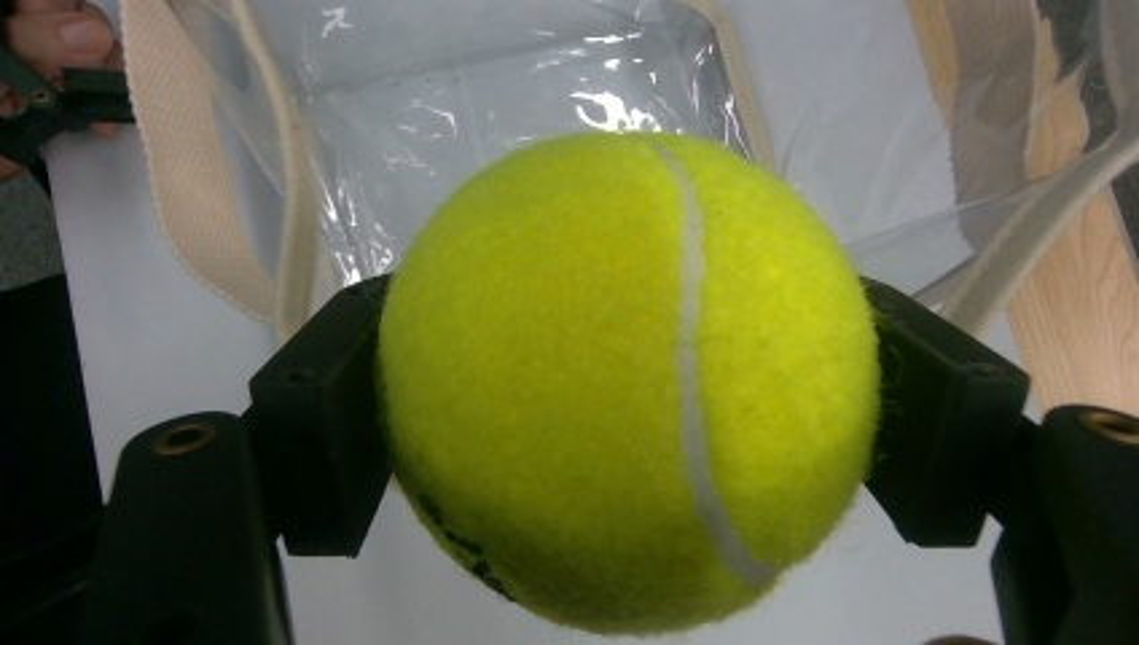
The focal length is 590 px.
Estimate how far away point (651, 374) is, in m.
0.06
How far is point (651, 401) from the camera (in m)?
0.06
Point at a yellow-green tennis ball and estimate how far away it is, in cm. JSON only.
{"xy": [629, 345], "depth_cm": 6.3}
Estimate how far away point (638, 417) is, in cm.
6.1
